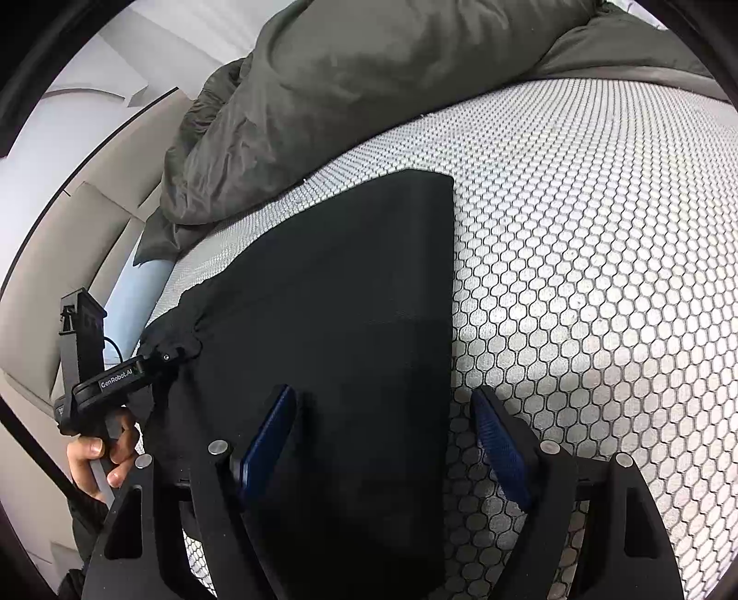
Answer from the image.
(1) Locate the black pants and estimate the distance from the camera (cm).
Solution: (351, 296), 16.1 cm
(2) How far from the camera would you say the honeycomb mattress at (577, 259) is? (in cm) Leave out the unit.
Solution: 12.1
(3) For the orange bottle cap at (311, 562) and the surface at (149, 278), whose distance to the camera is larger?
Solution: no orange bottle cap in view
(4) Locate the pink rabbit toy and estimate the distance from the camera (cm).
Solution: not visible
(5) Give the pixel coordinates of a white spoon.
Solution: not found
